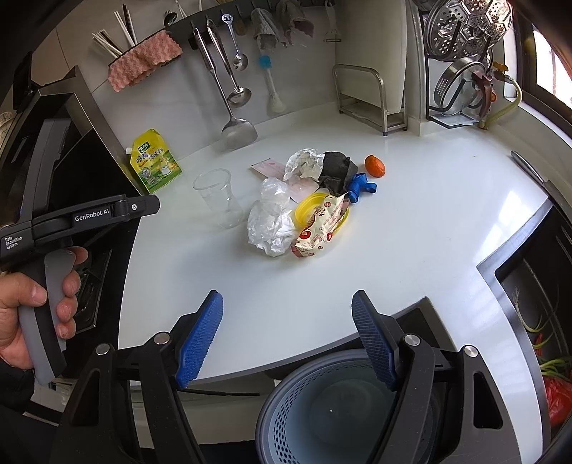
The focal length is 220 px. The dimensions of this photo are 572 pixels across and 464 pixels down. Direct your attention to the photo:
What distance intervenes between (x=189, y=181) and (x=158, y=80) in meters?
0.315

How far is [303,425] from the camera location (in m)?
0.340

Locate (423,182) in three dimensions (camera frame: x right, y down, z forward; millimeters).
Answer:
(244, -108, 328)

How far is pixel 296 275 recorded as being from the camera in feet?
0.939

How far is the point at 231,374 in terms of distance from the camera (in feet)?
0.746

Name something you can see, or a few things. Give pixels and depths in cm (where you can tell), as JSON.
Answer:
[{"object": "yellow seasoning pouch", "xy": [155, 160], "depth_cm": 53.5}, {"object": "grey perforated bin", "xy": [343, 410], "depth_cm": 37.5}, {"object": "clear plastic cup", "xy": [218, 198]}, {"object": "white countertop", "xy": [411, 221], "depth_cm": 28.8}]

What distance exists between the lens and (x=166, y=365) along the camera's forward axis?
0.062 metres

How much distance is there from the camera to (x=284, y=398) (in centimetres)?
26.6

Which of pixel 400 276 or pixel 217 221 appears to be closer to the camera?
pixel 400 276

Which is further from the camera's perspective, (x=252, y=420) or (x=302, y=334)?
(x=252, y=420)

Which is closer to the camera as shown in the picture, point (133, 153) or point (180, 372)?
point (180, 372)

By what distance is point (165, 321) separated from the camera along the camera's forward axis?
289 mm

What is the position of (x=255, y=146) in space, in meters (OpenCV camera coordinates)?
(-0.089, -0.268, 0.562)

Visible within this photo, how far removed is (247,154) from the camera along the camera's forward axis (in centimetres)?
54.1

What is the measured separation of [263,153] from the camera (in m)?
0.522

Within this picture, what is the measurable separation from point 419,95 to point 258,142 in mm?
449

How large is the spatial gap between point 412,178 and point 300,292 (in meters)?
0.285

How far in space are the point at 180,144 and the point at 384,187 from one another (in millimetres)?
559
